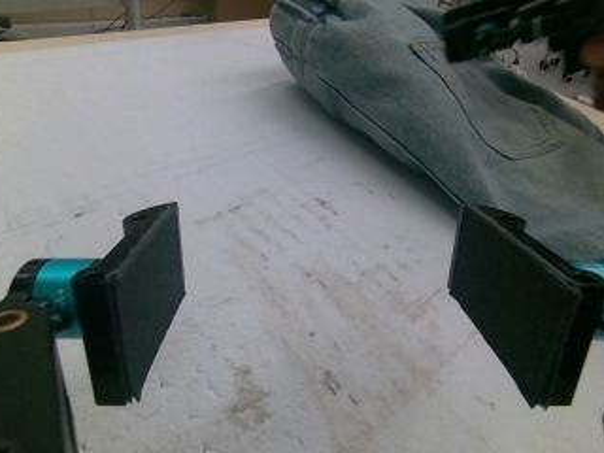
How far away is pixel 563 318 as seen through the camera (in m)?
0.074

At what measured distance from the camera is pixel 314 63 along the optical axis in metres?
0.282

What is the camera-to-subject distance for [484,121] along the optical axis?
0.283 meters

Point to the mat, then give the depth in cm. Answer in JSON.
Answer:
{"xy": [335, 312], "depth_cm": 17.6}

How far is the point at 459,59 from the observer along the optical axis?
0.261 m

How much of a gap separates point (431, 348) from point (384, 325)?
2.1 centimetres

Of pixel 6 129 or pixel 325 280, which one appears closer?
pixel 325 280

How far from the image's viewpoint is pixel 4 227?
0.579 feet

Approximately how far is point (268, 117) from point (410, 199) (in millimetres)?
117

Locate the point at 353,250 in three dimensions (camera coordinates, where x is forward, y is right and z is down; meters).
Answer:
(0.206, 0.026, 0.012)

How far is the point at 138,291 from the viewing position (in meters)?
0.077

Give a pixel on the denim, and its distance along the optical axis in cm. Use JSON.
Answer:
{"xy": [486, 121], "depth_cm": 28.4}

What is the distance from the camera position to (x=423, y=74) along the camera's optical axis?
10.32 inches

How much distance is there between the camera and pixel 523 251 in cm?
8.4

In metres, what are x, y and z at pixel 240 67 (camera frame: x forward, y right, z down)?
(0.355, -0.054, -0.140)

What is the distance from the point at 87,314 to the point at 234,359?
0.089 metres

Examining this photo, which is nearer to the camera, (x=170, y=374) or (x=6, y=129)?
(x=170, y=374)

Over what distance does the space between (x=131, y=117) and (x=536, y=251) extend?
0.825 ft

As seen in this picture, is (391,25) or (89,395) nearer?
(89,395)
